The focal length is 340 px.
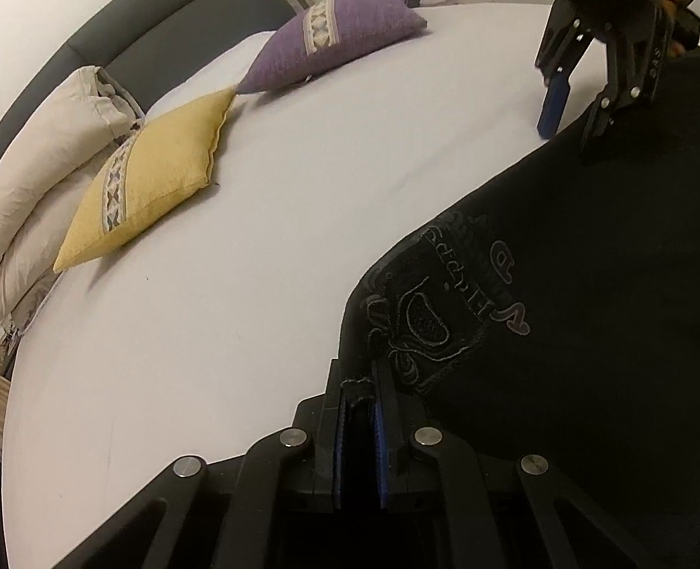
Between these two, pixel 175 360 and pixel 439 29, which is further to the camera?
pixel 439 29

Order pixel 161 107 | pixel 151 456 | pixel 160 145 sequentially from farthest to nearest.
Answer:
pixel 161 107 > pixel 160 145 > pixel 151 456

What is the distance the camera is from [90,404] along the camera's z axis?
45.4 cm

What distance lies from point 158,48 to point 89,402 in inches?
58.48

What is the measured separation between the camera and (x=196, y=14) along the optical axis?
114.2cm

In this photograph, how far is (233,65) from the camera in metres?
1.206

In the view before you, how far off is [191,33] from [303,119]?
111.0 centimetres

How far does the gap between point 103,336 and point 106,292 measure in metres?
0.153

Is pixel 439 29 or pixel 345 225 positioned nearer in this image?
pixel 345 225

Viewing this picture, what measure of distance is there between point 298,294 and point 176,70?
57.72 inches

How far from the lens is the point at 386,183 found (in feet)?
1.433

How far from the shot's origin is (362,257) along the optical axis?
37.5cm

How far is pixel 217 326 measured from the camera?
41.3cm

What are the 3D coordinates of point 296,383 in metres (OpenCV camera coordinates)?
(-0.050, 0.092, 0.317)

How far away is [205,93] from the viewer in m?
1.126

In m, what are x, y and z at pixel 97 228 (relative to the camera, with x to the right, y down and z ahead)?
(-0.578, -0.129, 0.645)

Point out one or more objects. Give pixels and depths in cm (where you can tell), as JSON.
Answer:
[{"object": "yellow pillow", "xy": [151, 183], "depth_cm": 62.5}, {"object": "folded beige duvet", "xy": [28, 188]}, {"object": "white bed", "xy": [269, 256], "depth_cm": 44.8}, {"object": "grey headboard", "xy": [146, 20]}, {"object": "purple pillow", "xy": [335, 38], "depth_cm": 71.0}]

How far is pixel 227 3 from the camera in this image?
118.0cm
